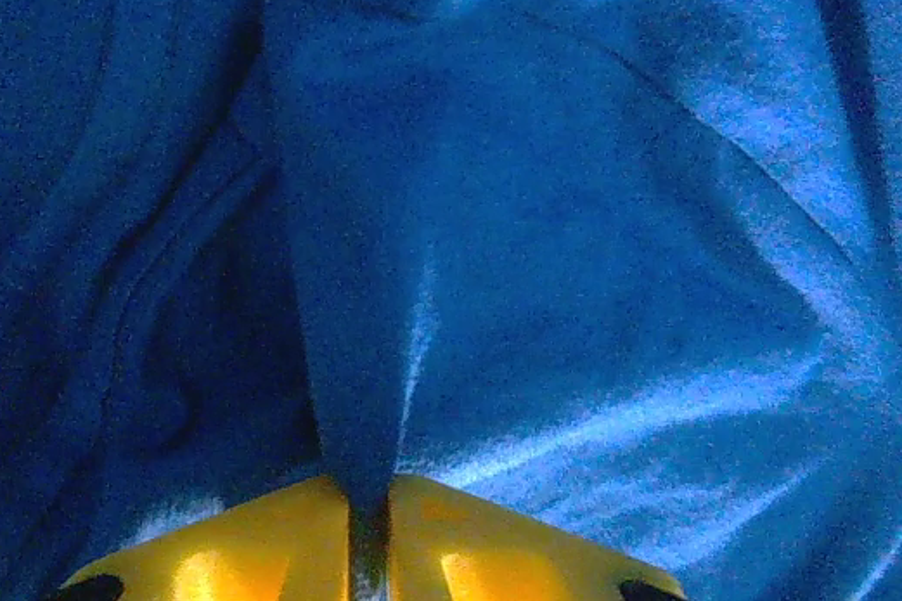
Operator: Sideways move to line up with the shirt at (x=535, y=191), please. A rough figure will do.
Robot: Right by 1 inch
